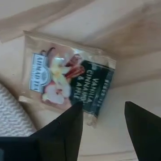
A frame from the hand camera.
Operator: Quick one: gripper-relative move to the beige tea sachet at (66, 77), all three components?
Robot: left 30 millimetres, up 17 millimetres and forward 16 millimetres
